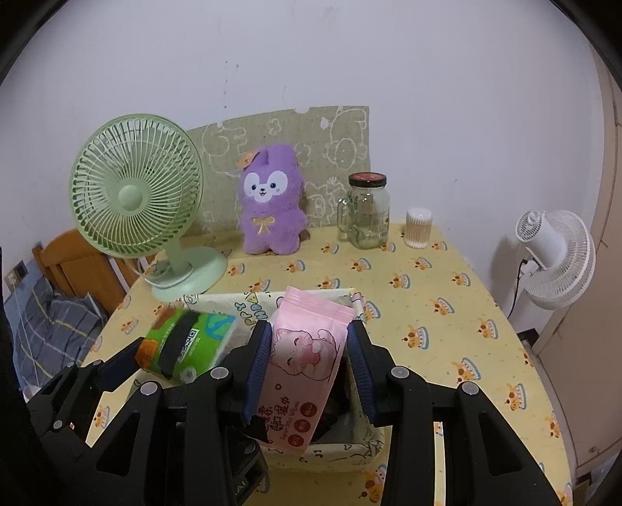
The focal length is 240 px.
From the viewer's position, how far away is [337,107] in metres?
0.41

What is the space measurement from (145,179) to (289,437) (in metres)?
0.31

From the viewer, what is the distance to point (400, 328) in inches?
11.46

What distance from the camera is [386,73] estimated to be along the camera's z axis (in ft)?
1.17

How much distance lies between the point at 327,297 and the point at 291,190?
0.27 meters

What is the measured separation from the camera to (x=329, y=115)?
1.380ft

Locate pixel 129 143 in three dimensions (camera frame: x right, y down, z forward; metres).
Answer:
(-0.231, -0.158, 0.211)

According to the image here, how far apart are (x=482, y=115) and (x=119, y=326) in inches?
35.57

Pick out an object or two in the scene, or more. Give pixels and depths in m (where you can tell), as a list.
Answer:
- purple plush toy (270, 199): 0.428 m
- white fan (556, 257)
- paper-lined storage box (334, 452): 0.106 m
- yellow cartoon-print cloth (447, 280): 0.356 m
- pale green desk fan (136, 187): 0.233 m
- pink wipes pack (305, 362): 0.113 m

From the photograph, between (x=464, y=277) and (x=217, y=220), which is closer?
(x=464, y=277)

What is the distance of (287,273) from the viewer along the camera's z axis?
1.375 feet

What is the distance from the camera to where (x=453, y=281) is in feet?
1.16

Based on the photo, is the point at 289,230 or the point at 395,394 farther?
the point at 289,230

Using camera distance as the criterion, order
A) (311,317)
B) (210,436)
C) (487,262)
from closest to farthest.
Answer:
(210,436), (311,317), (487,262)

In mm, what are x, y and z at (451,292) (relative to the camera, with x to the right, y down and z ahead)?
(228, 40, 333)

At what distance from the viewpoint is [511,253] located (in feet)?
1.91

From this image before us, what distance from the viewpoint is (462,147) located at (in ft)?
1.42

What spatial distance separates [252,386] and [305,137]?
0.49 meters
